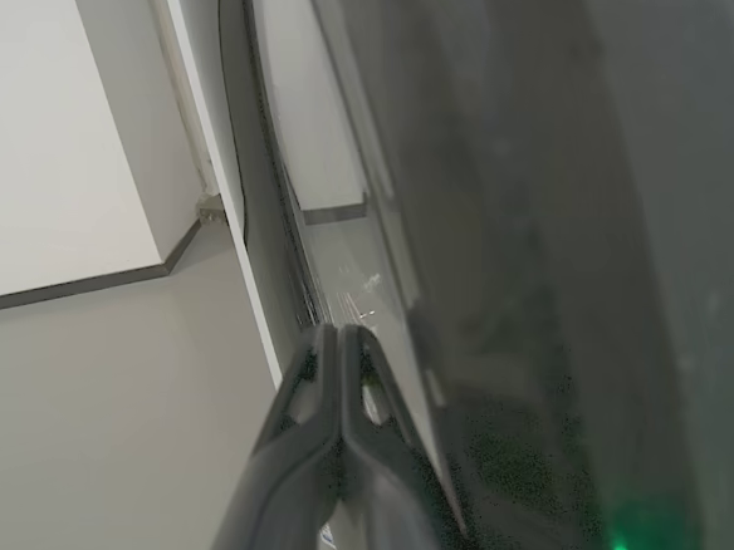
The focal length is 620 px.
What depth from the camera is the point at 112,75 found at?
4.652 feet

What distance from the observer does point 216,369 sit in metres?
1.022

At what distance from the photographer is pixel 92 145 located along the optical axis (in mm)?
1415

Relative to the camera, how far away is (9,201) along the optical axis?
1.451 m

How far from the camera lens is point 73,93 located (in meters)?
1.381

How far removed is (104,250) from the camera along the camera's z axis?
1.476 m
